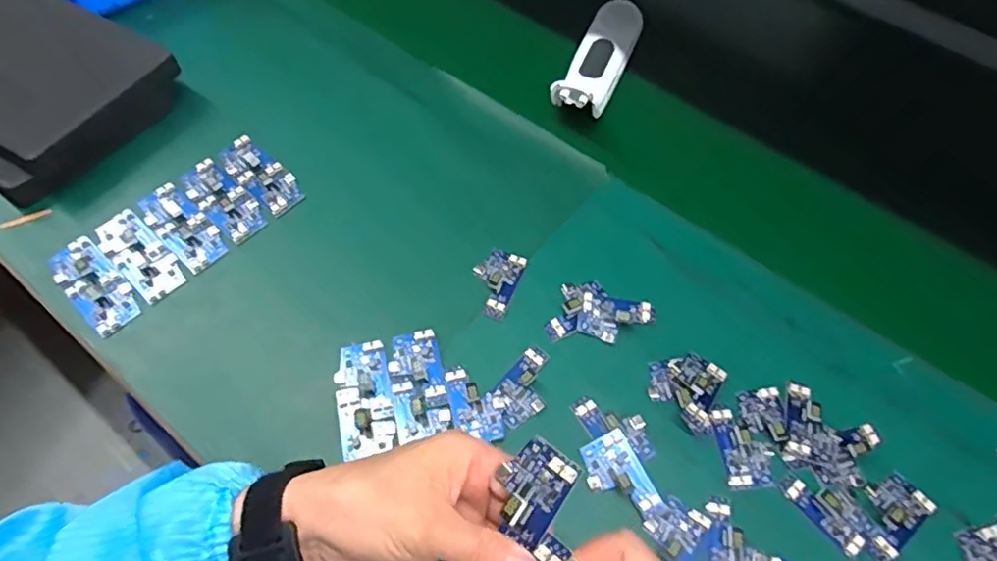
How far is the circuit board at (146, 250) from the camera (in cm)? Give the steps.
Endpoints: (110, 219), (173, 291)
Real span ≈ 7.6 cm
Span in the image = √((173 - 110)² + (291 - 219)²) = 96 px
Focal length ≈ 610 px
Depth = focal length × real span / span in the image = 610 × 7.6 / 96 = 48.3 cm
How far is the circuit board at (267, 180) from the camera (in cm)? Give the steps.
Endpoints: (228, 145), (295, 205)
Real span ≈ 7.8 cm
Span in the image = √((295 - 228)² + (205 - 145)²) = 90 px
Depth = focal length × real span / span in the image = 610 × 7.8 / 90 = 52.9 cm
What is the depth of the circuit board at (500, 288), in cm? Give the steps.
Endpoints: (516, 254), (488, 316)
Real span ≈ 5.4 cm
Span in the image = √((516 - 488)² + (316 - 254)²) = 68 px
Depth = focal length × real span / span in the image = 610 × 5.4 / 68 = 48.4 cm
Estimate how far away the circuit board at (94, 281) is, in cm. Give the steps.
Endpoints: (61, 250), (126, 325)
Real span ≈ 7.6 cm
Span in the image = √((126 - 61)² + (325 - 250)²) = 99 px
Depth = focal length × real span / span in the image = 610 × 7.6 / 99 = 46.8 cm
